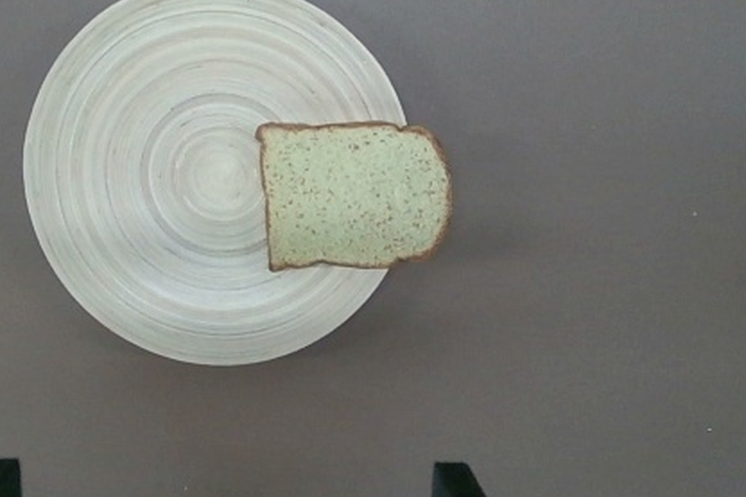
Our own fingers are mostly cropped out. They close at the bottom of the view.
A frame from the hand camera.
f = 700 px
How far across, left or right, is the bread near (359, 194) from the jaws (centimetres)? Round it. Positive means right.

+7

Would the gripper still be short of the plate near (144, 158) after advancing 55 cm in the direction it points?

Nope

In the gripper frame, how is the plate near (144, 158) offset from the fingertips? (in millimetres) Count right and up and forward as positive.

-94, +70, +399

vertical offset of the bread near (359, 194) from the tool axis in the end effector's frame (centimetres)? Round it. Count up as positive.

+4

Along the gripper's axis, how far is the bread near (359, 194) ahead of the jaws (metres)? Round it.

0.36

